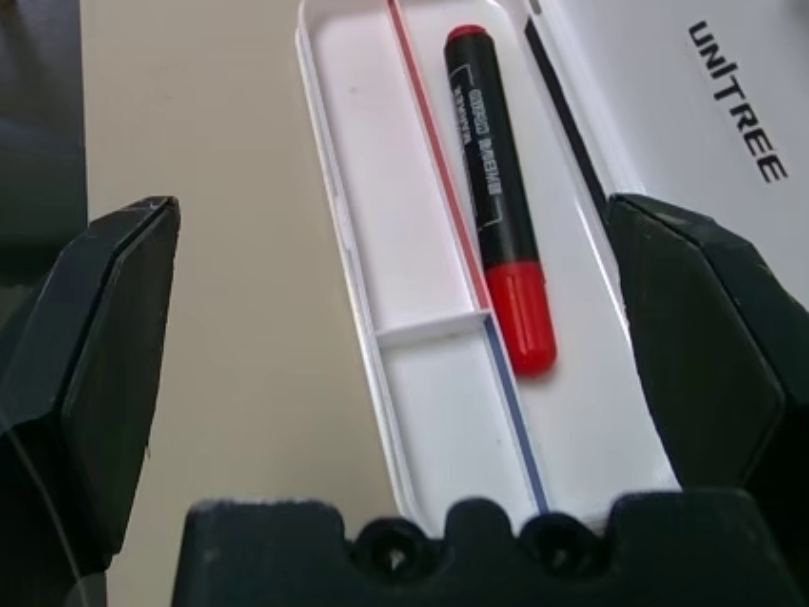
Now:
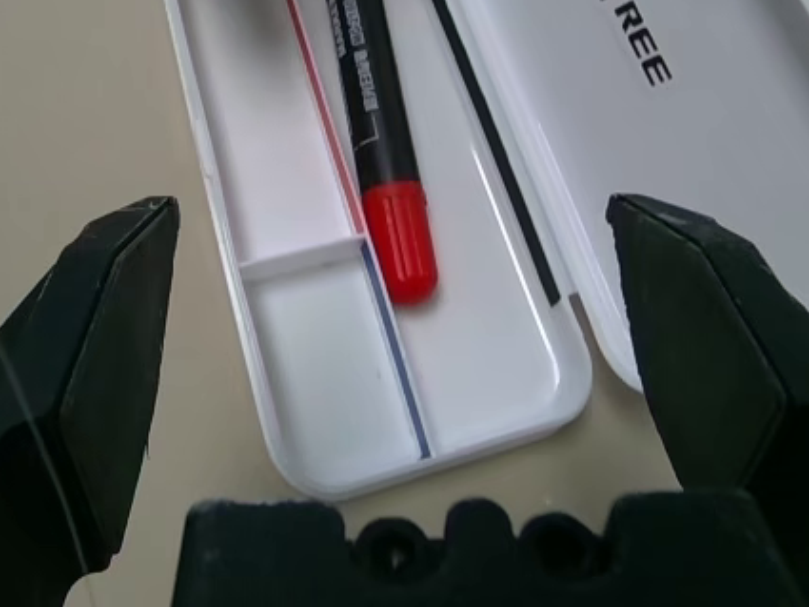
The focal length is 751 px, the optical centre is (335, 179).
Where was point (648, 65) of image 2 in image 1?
[763, 163]
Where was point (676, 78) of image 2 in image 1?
[791, 177]
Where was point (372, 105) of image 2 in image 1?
[496, 189]
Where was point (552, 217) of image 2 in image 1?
hidden
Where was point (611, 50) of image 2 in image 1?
[726, 147]
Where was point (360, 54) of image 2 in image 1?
[485, 142]
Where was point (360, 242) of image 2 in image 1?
[484, 316]
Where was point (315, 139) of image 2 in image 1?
[441, 219]
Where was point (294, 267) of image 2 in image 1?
[422, 336]
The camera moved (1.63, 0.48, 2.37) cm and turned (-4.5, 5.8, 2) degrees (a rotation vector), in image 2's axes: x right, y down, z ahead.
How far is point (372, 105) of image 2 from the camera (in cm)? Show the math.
Match in image 1: (496, 189)
Lens distortion: small
Without the rotation = (496, 189) rotated by (4.5, -5.8, -2) degrees = (417, 126)
Shift in x = 417 − 372 = 45 px
Pixels from centre = 417 − 335 = 82 px
Depth = (focal length × move right − pixels from centre × move ahead) / shift = (751 × 1.63 − 82 × 2.37) / 45 = (1224.13 − 194.34) / 45 = 1029.79 / 45 = 22.9 cm
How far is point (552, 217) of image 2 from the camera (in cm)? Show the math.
Match in image 1: hidden, so can't triangulate
Depth by eye ≈ 21.2 cm
